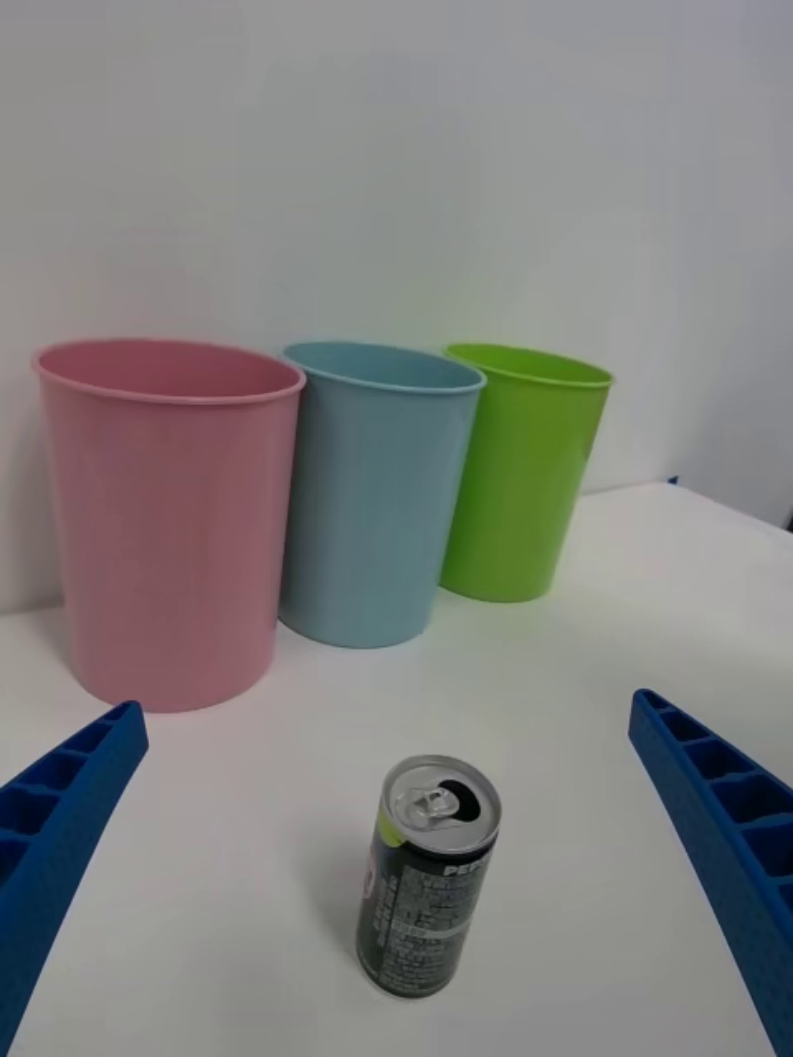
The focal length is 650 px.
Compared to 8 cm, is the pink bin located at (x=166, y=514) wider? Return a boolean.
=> true
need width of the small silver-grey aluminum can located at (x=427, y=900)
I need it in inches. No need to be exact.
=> 2 in
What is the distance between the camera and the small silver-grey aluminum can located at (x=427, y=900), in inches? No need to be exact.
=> 11 in
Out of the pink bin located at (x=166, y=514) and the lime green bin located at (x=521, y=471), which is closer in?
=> the pink bin
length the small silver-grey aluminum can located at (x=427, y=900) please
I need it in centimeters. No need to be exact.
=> 11 cm
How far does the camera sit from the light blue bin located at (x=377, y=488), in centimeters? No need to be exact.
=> 48 cm
